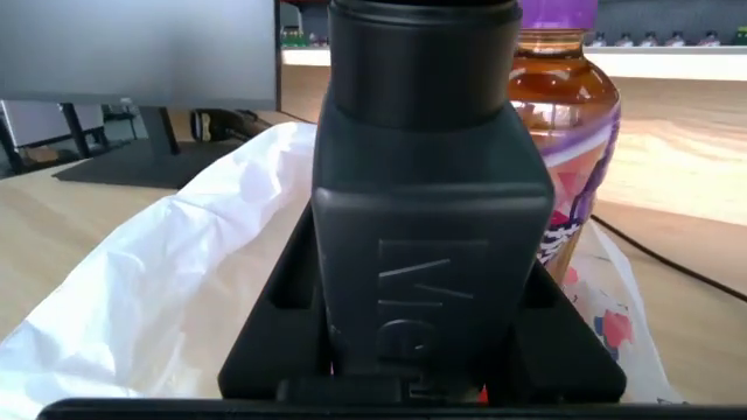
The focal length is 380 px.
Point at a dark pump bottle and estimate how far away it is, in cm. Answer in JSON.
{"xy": [432, 196], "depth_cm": 5.2}
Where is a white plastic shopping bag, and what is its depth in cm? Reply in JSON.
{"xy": [128, 336], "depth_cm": 16.2}
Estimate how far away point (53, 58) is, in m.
0.617
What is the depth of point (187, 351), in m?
0.193
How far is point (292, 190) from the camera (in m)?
0.241
